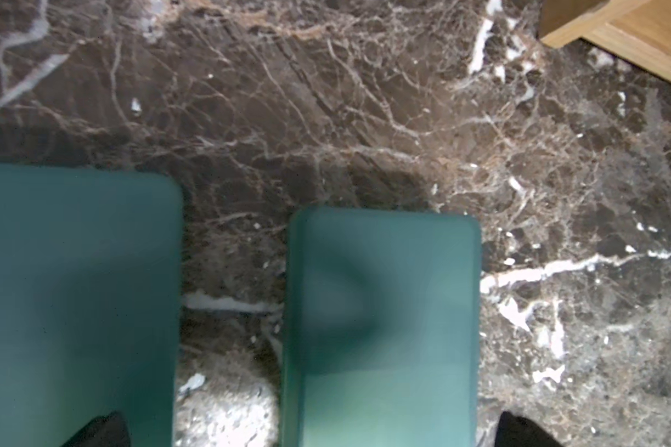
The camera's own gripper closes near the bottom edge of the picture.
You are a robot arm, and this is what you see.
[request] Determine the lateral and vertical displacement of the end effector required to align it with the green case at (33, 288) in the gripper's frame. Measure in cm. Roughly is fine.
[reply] 8 centimeters left, 3 centimeters up
